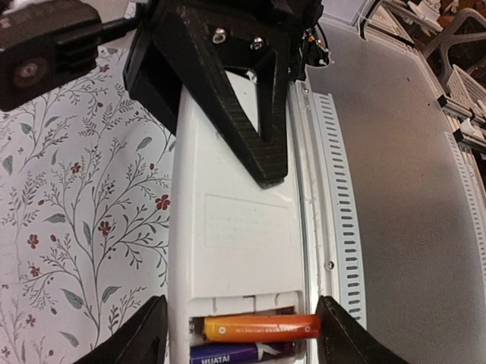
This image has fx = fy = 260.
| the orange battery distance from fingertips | 0.017 m |
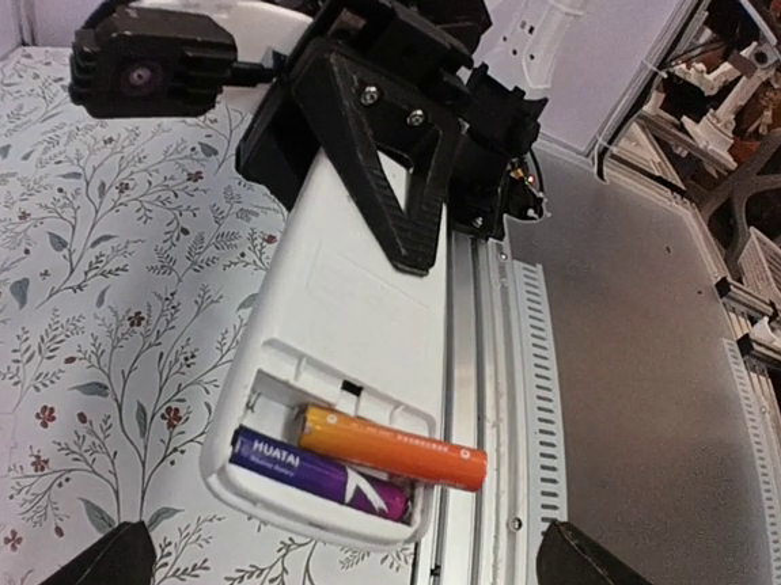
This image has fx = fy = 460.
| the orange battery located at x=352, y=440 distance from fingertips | 0.027 m |
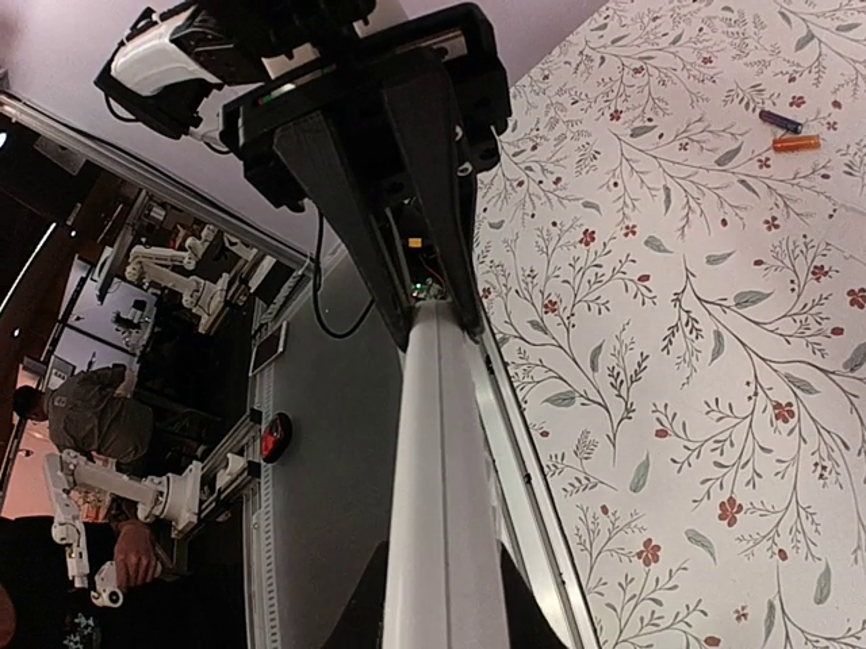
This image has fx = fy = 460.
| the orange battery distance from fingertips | 0.401 m |
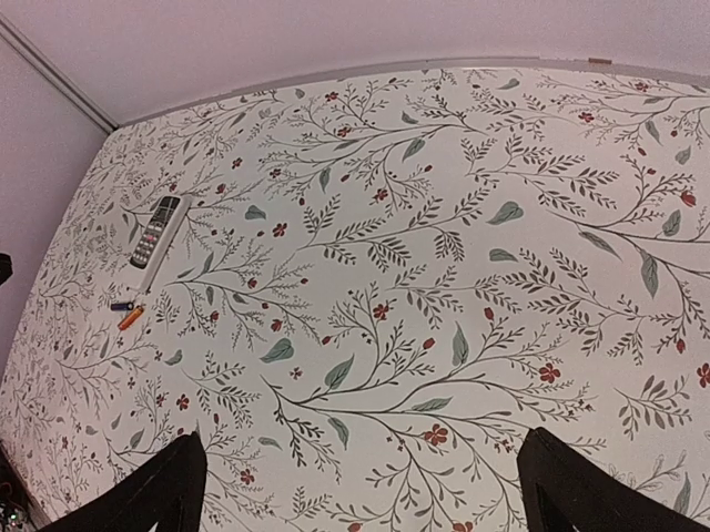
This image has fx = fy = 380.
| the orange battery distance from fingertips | 0.401 m |
